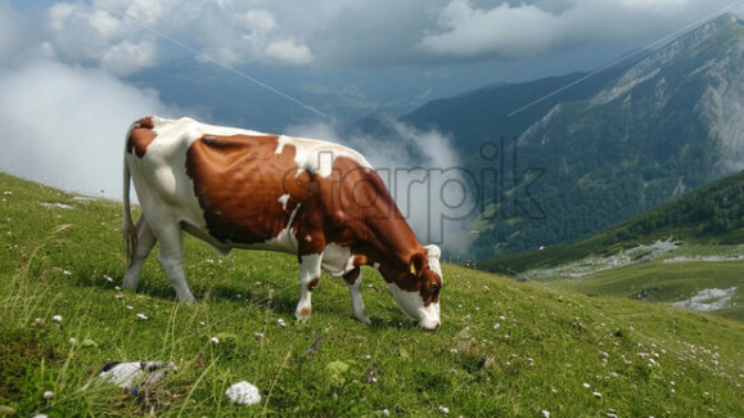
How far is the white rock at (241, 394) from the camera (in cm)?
480.1
